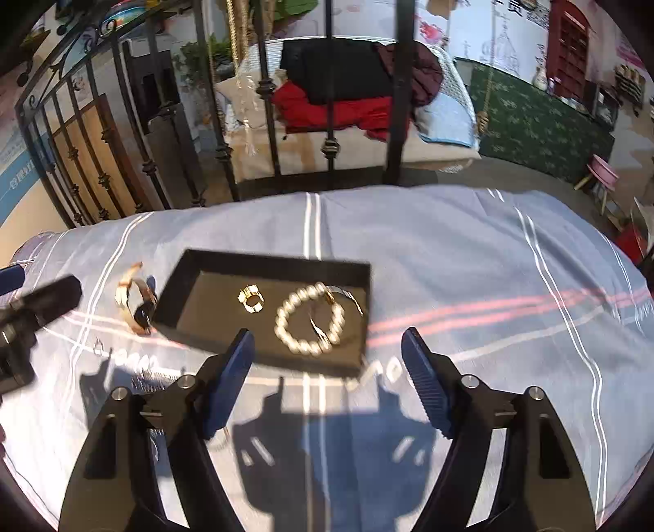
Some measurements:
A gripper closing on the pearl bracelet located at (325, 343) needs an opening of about 6.3 centimeters.
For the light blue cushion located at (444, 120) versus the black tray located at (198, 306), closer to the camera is the black tray.
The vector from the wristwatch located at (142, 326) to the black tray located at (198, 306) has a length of 7.3 centimeters.
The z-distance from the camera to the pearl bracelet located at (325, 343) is 21.1 centimeters.
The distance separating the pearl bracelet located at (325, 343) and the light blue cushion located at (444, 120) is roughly 102.6 centimeters.
